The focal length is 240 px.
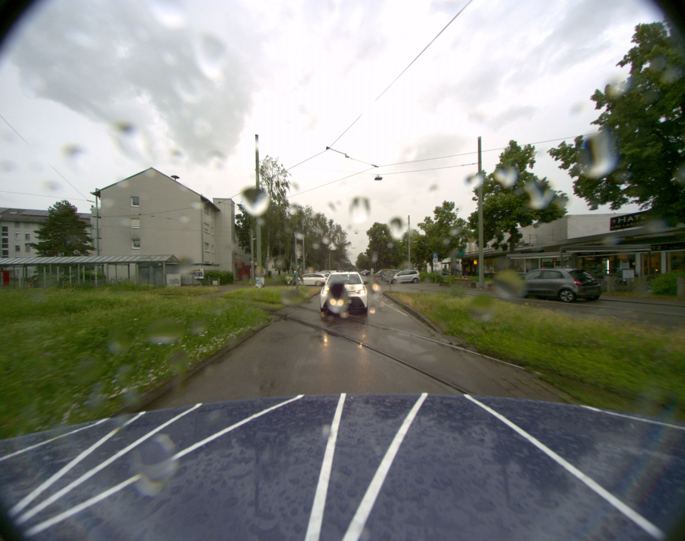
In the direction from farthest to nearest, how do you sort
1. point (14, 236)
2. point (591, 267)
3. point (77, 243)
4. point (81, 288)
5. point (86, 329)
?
1. point (14, 236)
2. point (77, 243)
3. point (591, 267)
4. point (81, 288)
5. point (86, 329)

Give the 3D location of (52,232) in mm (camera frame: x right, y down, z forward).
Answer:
(-56248, -7760, 46438)

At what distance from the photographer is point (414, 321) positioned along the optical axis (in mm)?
7664

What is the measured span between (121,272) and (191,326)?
113ft

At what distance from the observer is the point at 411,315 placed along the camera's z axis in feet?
27.0

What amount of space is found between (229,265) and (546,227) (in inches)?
1617

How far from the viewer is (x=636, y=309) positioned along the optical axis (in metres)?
8.99

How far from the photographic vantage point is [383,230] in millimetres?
59482

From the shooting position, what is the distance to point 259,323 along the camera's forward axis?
711 centimetres

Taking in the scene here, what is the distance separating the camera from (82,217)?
5159 cm

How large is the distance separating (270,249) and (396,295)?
78.9ft

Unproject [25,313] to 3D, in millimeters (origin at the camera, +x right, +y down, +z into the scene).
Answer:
(-10967, 1375, 8278)

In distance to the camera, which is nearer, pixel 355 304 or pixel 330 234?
pixel 355 304

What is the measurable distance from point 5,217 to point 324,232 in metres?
70.3

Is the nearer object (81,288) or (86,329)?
(86,329)

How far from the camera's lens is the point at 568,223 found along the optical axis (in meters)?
22.4

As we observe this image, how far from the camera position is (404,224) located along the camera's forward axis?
41480 mm

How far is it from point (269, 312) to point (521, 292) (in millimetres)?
12627

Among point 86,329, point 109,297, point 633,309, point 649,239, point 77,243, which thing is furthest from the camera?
point 77,243

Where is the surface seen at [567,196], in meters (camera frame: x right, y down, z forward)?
(17.90, -6.12, 19.29)

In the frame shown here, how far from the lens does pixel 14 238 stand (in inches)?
2107

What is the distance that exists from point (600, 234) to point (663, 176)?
8.61m

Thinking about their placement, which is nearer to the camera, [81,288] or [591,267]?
[81,288]
